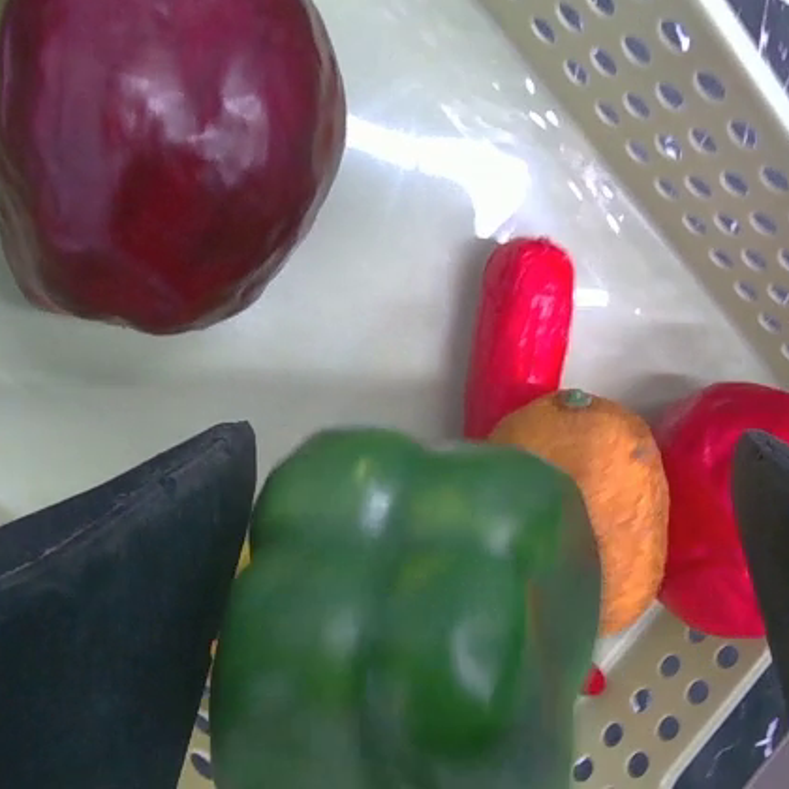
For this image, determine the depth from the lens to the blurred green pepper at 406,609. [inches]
4.3 in from the camera.

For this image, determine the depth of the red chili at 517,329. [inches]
8.8 in from the camera.

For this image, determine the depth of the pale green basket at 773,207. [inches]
8.4 in from the camera.

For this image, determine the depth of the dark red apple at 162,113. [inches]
5.8 in from the camera.

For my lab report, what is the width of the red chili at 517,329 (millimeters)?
Best guess: 27 mm.

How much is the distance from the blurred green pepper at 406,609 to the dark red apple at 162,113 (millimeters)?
Just about 100 mm.

